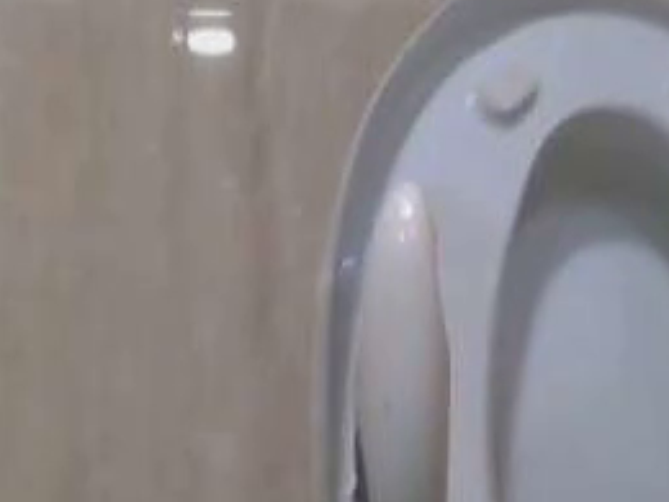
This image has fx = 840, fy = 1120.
Checking: how far is the spot at (294, 276) from the spot at (268, 181)? Use centimeters.
7.5 cm
Checking: how far is the spot at (150, 160) from the spot at (142, 68)? Use centimeters.
7.2 cm
Checking: how far is the spot at (73, 204) from the spot at (467, 312)? Use centimeters.
45.8 cm
depth of the spot at (29, 178)
Use centimeters.
79.3 cm
Give me the depth of the spot at (142, 68). Use centimeters.
82.4 cm
